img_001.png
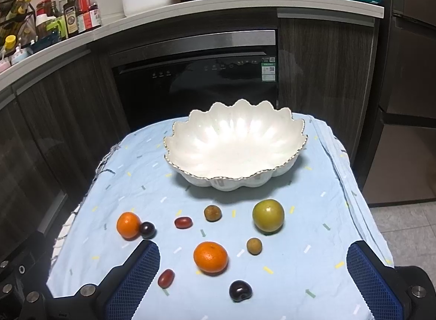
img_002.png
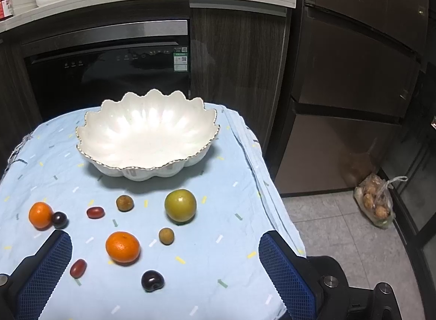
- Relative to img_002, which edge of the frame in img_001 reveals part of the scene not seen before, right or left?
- Left
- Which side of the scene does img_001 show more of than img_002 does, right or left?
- Left
